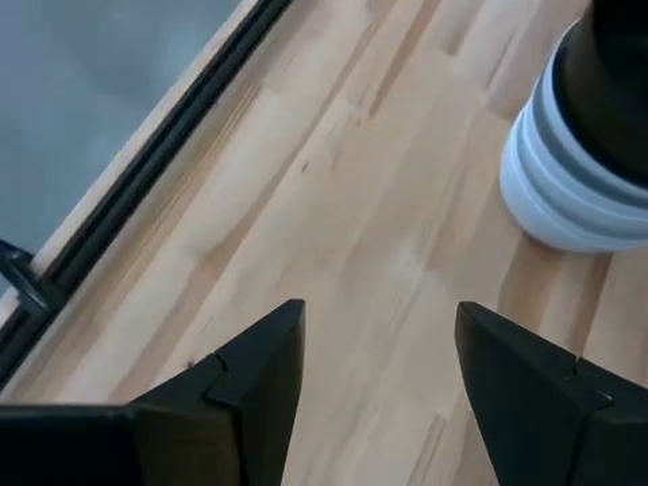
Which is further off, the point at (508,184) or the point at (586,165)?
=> The point at (508,184)
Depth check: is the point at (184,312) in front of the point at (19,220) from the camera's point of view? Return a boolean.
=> True
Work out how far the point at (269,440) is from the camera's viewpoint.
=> 0.074 metres
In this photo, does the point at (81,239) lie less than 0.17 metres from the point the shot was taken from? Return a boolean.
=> False
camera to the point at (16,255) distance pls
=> 0.349 metres
